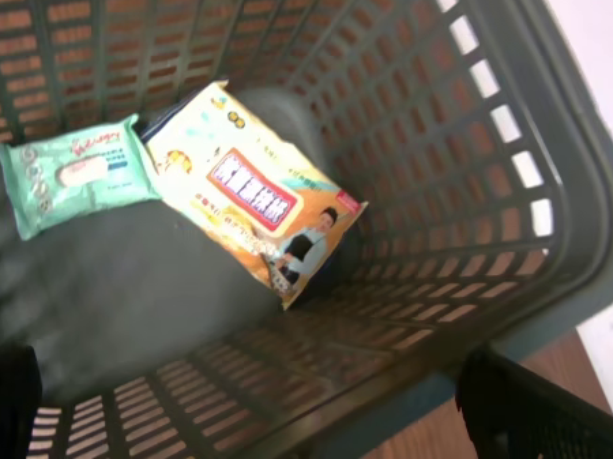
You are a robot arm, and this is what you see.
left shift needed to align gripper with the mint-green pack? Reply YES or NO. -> YES.
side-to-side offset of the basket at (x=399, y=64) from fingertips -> Right 0.127 meters.
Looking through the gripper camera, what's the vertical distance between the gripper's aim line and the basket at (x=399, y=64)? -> Up 0.023 meters.
